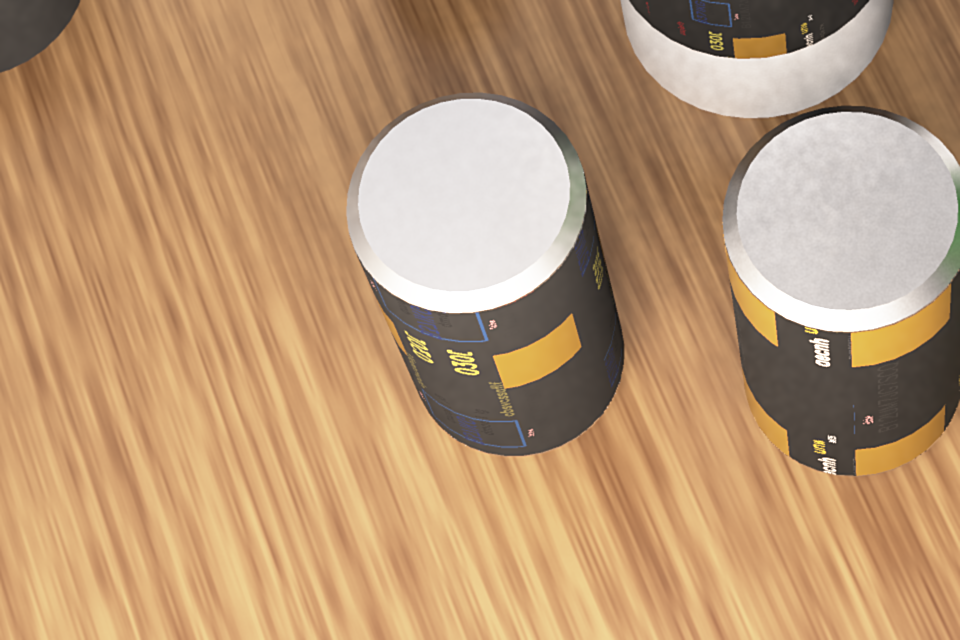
(1) camera to the can seen at [847, 287] distance pls
Solution: About 27.7 in.
(2) How far away from the viewer does the spot at [556, 313] sit?
Solution: About 29.2 in.
(3) In terms of distance to the camera, which is greater: the spot at [781, 163] or the spot at [878, 45]?
Solution: The spot at [878, 45].
